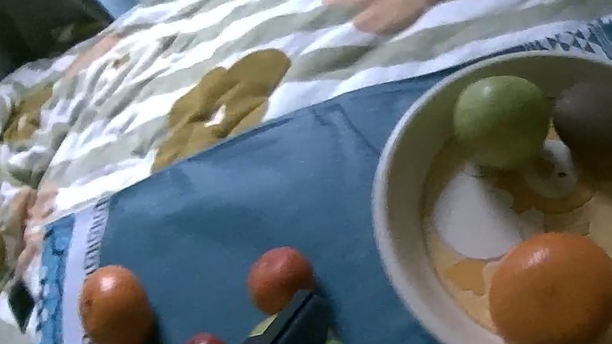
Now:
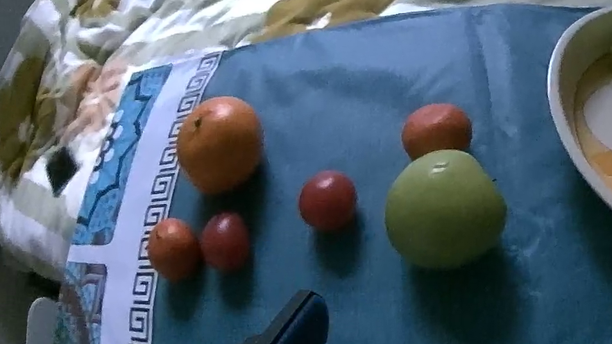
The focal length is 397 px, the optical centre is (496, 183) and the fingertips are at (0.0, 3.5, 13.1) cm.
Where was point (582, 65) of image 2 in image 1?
[425, 159]
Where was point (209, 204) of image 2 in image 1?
out of view
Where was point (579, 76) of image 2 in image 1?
[425, 173]
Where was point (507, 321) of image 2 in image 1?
out of view
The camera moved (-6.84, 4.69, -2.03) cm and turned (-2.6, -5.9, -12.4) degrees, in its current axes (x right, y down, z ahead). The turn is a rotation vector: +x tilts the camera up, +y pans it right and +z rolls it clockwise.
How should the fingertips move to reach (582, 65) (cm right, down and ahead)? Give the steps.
Match in image 1: (425, 159)
Lens distortion: small
Corrected for the turn = (425, 159) rotated by (2.6, 5.9, 12.4) degrees = (475, 131)
Shift in x = 475 − 582 = -107 px
Pixels from centre = 475 − 496 = -21 px
Depth = (focal length × move right − pixels from centre × move ahead) / shift = (397 × (-6.84) − (-21) × (-2.03)) / (-107) = (-2715.48 − 42.63) / (-107) = -2758.11 / (-107) = 25.8 cm
Right of the camera ≈ 5.8 cm
Down from the camera ≈ -8.1 cm
From the fingertips = (right, down, depth) − fingertips = (5.8, -8.1, 25.8) − (0.0, 3.5, 13.1) = (5.8, -11.6, 12.7) cm
Between the fingers? no
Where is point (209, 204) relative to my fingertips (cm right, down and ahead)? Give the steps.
Match in image 1: out of view, so can't triangulate
Depth ≈ 20.7 cm
Right of the camera ≈ -18.6 cm
Down from the camera ≈ 1.4 cm
From the fingertips = (right, down, depth) − fingertips = (-18.6, 1.4, 20.7) − (0.0, 3.5, 13.1) = (-18.6, -2.1, 7.6) cm
Between the fingers? no
